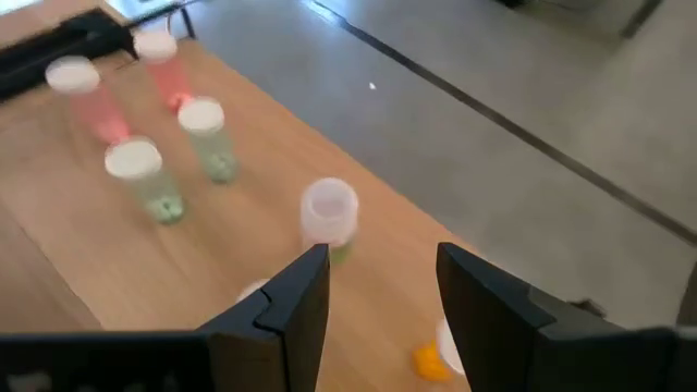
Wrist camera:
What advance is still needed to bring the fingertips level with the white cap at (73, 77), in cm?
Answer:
13.5 cm.
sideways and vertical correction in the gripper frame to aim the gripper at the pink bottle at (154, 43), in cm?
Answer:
15.0 cm to the left, 7.0 cm up.
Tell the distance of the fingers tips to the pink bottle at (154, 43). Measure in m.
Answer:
0.235 m.
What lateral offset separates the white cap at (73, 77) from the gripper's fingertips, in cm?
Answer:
18.8 cm to the left.
